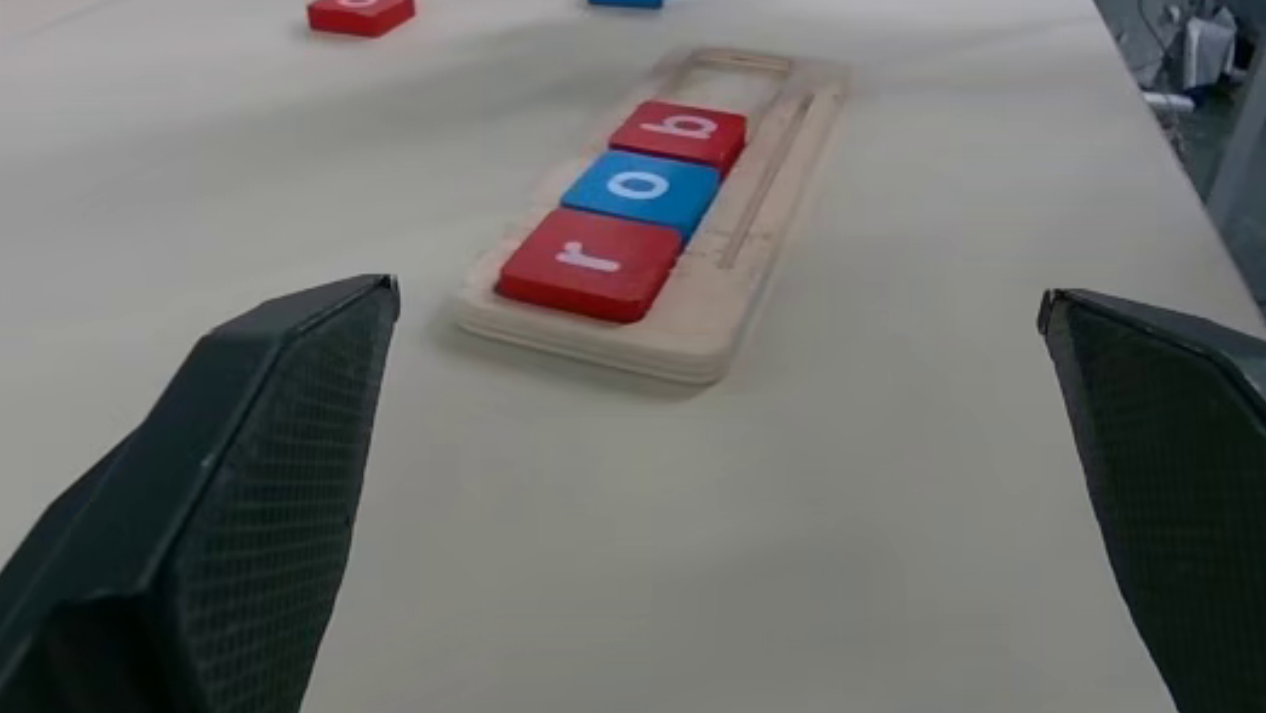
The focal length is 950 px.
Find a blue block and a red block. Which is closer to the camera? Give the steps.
Blue block: at (656, 190), depth ≈ 23.7 cm
Red block: at (590, 263), depth ≈ 20.9 cm
Compare the depths: 20.9 < 23.7
Closer to the camera: red block
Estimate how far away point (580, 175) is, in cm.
24.2
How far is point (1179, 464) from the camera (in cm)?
7.7
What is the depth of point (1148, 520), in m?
0.081
